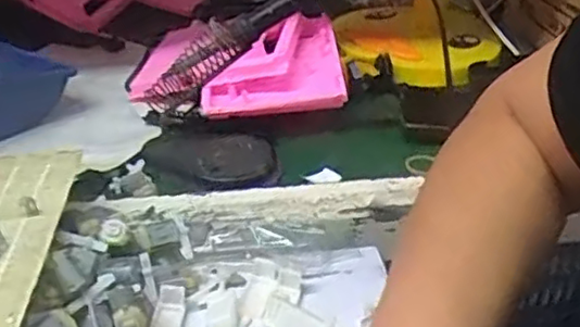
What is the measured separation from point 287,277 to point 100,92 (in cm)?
31.8

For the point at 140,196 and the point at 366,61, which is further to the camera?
the point at 366,61

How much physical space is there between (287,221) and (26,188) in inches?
6.82

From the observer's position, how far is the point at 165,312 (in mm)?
435

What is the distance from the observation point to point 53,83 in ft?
1.981

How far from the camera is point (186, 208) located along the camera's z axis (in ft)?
1.683

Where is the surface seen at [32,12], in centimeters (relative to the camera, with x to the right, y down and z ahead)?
(-31.1, -18.2, 86.4)

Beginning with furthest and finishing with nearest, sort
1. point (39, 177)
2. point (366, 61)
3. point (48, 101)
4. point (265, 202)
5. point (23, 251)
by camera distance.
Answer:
point (366, 61), point (48, 101), point (265, 202), point (39, 177), point (23, 251)

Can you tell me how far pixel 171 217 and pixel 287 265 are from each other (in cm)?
9.2

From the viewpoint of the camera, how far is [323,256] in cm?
48.2

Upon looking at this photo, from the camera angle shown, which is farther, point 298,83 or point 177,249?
point 298,83

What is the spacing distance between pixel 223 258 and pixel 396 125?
9.41 inches

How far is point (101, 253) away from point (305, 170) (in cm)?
19.0

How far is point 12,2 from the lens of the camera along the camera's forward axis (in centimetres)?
85.6

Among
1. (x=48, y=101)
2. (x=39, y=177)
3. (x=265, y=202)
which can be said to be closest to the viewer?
(x=39, y=177)

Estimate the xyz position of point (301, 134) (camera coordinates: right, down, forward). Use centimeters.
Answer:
(1.0, -2.6, 62.3)

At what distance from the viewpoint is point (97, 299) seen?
41.4cm

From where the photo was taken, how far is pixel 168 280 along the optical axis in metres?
0.447

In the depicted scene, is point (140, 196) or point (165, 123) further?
point (165, 123)

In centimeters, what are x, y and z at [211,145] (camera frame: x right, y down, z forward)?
(-6.4, -1.5, 58.1)

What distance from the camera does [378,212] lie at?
51.0 centimetres

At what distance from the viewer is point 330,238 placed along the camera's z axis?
0.494m

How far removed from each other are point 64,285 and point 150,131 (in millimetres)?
235
